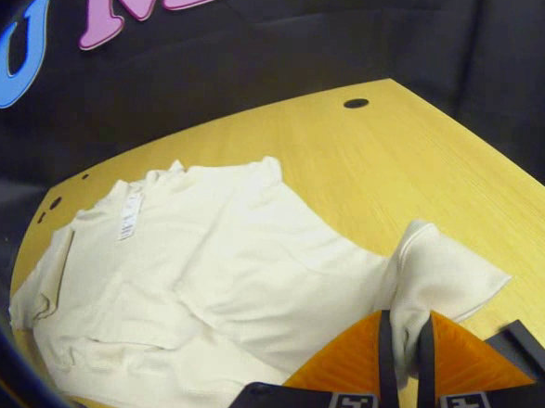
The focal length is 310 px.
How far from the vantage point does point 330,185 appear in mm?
392

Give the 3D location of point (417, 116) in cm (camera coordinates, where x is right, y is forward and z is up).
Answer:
(26.4, 49.0, 19.1)

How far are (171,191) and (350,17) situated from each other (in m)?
0.561

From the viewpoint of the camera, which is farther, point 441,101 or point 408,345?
point 441,101

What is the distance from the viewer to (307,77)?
26.43 inches

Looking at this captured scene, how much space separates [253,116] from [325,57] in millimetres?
233

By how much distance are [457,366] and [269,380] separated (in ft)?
0.555

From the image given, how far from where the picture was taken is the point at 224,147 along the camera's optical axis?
59.0 cm

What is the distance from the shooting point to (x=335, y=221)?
0.341 meters

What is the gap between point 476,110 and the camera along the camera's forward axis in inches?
23.61

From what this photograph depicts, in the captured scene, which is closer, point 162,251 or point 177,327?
point 177,327

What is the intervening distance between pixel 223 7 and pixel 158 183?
0.421m

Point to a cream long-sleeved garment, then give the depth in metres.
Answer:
(201, 281), 0.301 metres

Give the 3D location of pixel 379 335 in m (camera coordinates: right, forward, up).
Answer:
(0.039, 0.107, -0.063)

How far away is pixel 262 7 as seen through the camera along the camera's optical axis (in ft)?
1.712

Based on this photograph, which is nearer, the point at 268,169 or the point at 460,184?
the point at 460,184

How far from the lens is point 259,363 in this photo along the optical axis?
0.211m

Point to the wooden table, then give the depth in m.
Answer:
(443, 179), 0.341 m

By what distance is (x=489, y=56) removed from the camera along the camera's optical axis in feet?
1.646
